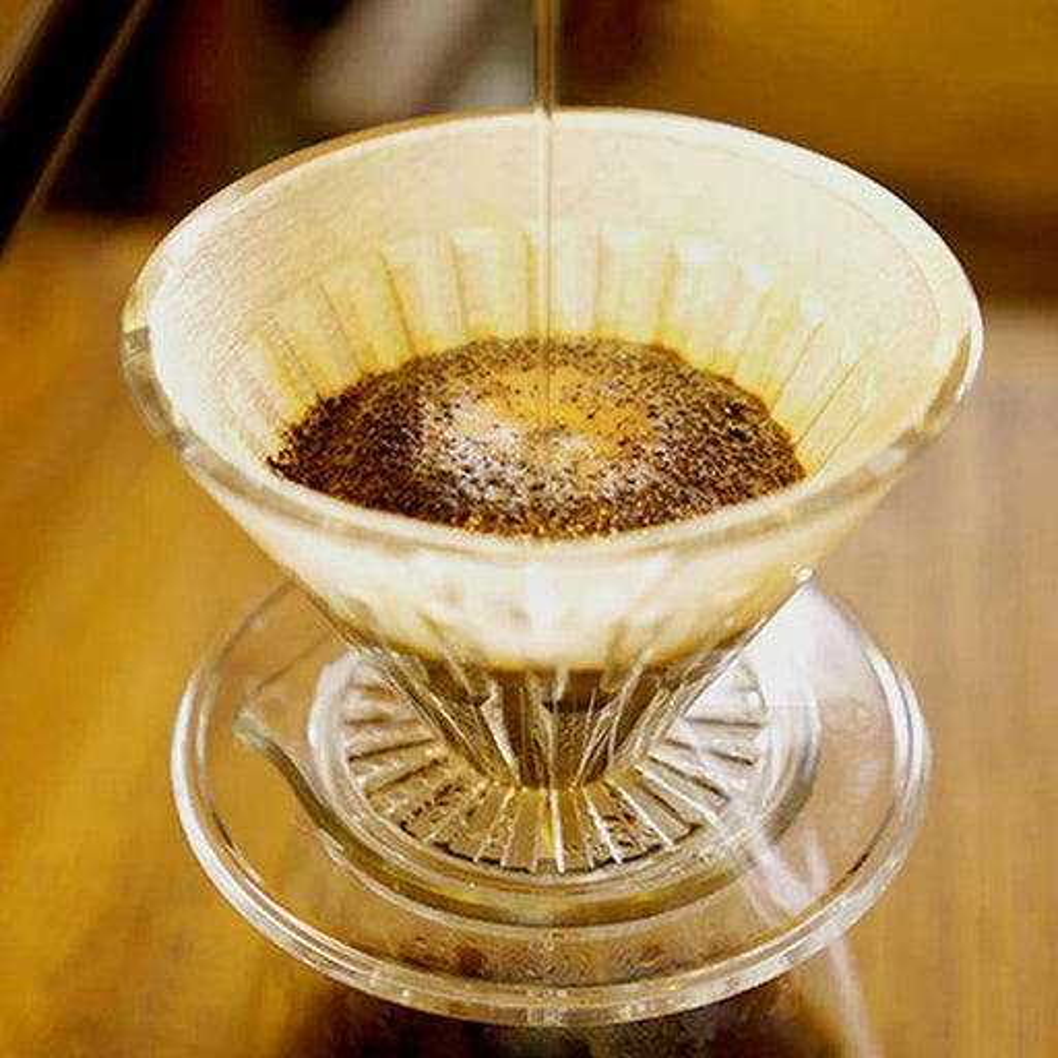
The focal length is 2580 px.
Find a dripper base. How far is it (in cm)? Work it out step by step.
Pixel: (490, 899)
Opposite edges: (193, 837), (912, 837)
Size in pixels = 912 - 193 = 719 px
True size ~ 10.1 cm
Distance = focal length * true size / size in pixels = 2580 * 10.1 / 719 = 36.2 cm
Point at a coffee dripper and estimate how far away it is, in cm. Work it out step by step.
Pixel: (554, 664)
Opposite edges: (554, 1028), (563, 110)
Size in pixels = sqrt((563 - 554)**2 + (1028 - 110)**2) = 918 px
True size ~ 13.0 cm
Distance = focal length * true size / size in pixels = 2580 * 13.0 / 918 = 36.5 cm
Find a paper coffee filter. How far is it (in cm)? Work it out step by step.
Pixel: (616, 273)
Opposite edges: (133, 372), (970, 341)
Size in pixels = sqrt((970 - 133)**2 + (372 - 341)**2) = 838 px
True size ~ 11.9 cm
Distance = focal length * true size / size in pixels = 2580 * 11.9 / 838 = 36.6 cm
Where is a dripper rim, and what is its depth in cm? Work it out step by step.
Pixel: (625, 542)
Opposite edges: (129, 381), (978, 337)
Size in pixels = sqrt((978 - 129)**2 + (381 - 337)**2) = 850 px
True size ~ 10.8 cm
Distance = focal length * true size / size in pixels = 2580 * 10.8 / 850 = 32.8 cm
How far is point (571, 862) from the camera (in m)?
0.366
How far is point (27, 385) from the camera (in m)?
0.448
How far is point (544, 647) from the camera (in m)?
0.333
